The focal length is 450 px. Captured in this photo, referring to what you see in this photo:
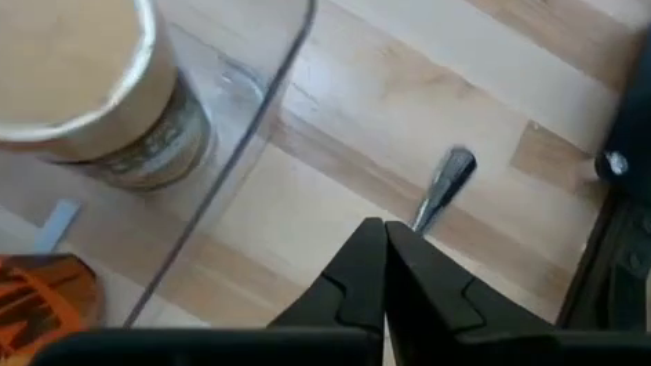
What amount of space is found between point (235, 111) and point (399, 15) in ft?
0.35

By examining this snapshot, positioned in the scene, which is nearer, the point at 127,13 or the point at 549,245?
the point at 127,13

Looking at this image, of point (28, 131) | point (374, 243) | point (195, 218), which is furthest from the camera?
point (195, 218)

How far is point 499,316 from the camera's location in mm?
61

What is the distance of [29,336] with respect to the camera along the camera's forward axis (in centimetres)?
15.8

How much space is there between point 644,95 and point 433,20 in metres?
0.12

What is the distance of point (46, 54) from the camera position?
4.47 inches

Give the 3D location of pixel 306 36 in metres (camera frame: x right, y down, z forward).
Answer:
(-0.010, -0.080, 0.243)

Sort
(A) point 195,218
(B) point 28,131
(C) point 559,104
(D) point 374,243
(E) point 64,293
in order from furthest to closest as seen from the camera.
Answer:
(C) point 559,104, (A) point 195,218, (E) point 64,293, (B) point 28,131, (D) point 374,243

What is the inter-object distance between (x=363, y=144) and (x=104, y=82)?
0.15 meters

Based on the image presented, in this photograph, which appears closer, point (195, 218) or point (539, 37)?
point (195, 218)

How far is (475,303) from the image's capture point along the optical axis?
6.5 centimetres

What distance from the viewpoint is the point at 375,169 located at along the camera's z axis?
236 millimetres

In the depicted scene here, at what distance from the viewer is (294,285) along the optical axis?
0.734 ft

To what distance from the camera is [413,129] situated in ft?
0.79

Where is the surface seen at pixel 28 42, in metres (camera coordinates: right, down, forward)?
(-0.075, -0.036, 0.114)

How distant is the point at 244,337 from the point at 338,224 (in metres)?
0.20

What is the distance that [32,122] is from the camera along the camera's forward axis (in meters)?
0.11

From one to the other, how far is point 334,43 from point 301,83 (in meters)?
0.03

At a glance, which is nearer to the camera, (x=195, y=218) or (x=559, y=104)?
(x=195, y=218)

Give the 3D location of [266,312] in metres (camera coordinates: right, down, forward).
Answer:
(-0.028, 0.062, 0.221)

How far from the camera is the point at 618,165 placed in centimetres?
22.2

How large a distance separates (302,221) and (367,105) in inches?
2.80
